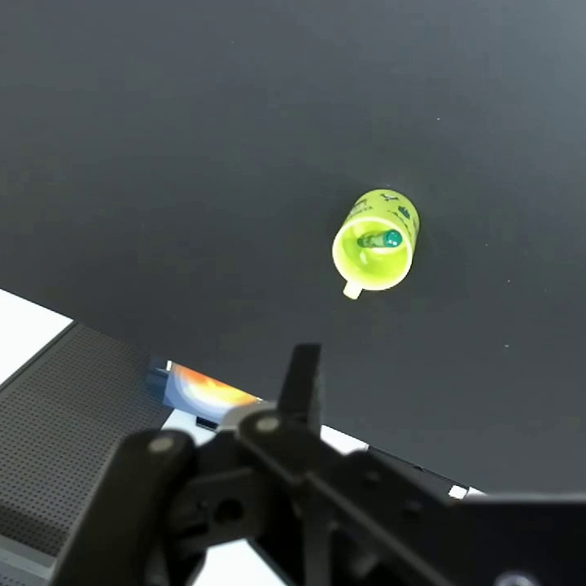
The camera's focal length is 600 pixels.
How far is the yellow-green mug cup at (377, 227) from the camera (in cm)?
70.7
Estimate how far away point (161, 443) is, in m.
0.11
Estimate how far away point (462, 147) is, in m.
0.67
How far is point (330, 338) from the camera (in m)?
0.82
